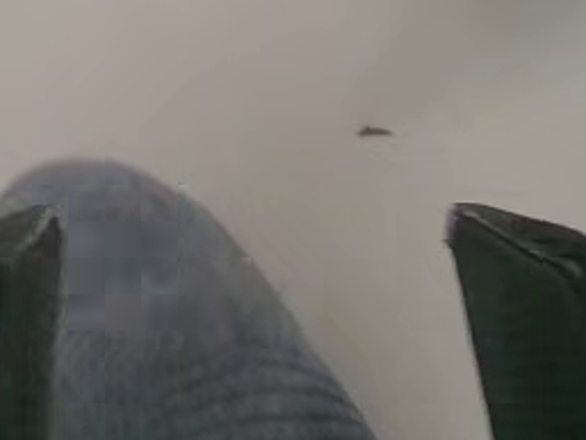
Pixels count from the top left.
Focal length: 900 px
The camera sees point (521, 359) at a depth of 9 cm.
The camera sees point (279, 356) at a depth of 14 cm.
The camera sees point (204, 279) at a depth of 15 cm.
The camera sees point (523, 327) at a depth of 9 cm.
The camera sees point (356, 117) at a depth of 20 cm.
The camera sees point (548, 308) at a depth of 8 cm.
